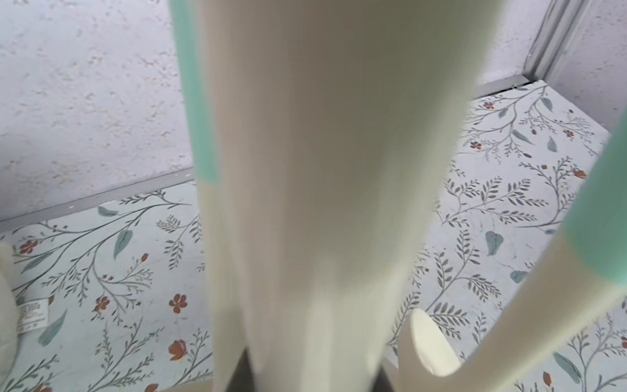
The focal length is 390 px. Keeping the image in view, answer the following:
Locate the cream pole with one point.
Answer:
[330,100]

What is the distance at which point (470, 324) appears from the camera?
363 millimetres

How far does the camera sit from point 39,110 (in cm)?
37.8

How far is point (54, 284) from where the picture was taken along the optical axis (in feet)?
1.250

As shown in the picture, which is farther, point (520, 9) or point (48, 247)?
point (520, 9)

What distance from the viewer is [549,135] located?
508 mm

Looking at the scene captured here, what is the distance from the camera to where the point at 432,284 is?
38.5 cm

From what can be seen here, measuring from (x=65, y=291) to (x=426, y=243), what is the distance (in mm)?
352

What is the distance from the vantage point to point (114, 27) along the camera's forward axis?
13.60 inches

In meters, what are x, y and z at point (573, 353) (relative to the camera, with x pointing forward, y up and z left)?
(0.351, -0.125, -0.225)

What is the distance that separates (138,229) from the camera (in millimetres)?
418

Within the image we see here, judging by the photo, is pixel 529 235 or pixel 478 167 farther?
pixel 478 167

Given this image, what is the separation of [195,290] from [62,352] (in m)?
0.113

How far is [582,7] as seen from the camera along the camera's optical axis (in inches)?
21.29

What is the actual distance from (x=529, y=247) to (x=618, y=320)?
88 millimetres

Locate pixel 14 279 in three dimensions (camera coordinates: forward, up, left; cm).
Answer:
(38.3, -7.1, 28.3)

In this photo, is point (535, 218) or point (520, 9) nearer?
point (535, 218)

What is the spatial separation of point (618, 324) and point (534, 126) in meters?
0.251
